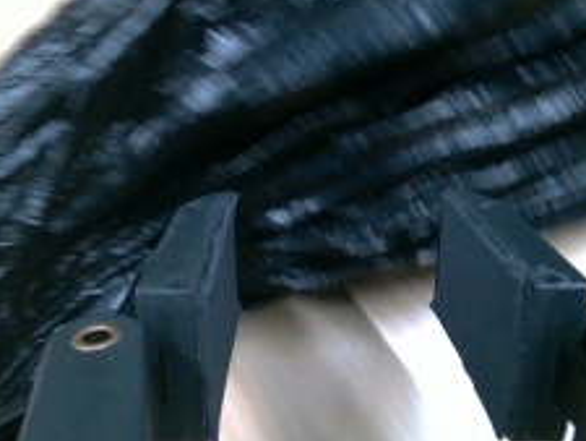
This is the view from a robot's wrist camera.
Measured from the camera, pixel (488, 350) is 7.8 cm away.
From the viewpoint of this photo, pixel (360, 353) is 12.6 cm away.
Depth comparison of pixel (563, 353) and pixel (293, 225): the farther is pixel (293, 225).
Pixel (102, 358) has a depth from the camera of 6.2 cm.
